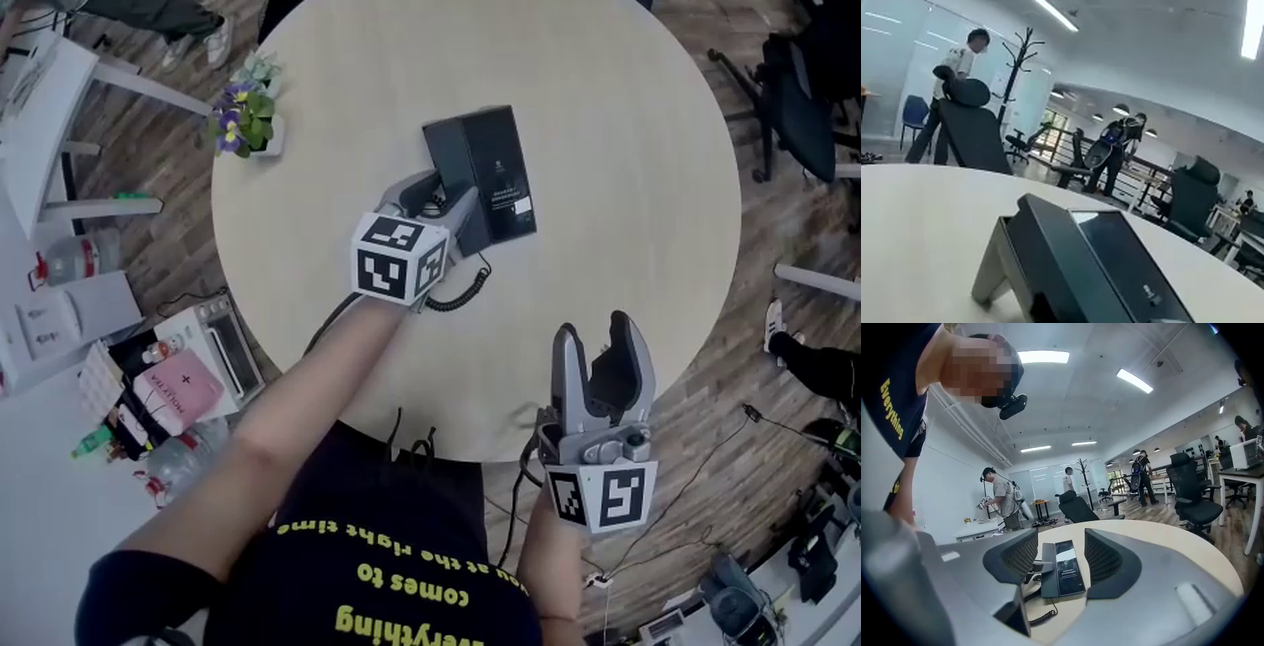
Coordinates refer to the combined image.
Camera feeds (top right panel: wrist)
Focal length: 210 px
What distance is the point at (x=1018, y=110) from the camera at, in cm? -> about 517.1 centimeters
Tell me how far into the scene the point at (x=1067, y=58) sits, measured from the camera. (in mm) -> about 5439 millimeters
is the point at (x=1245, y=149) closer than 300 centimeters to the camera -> no
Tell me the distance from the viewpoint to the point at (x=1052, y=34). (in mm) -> about 5014 millimeters
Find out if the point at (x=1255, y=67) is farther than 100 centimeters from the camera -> yes
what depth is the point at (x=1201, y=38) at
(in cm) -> about 343.2 centimeters
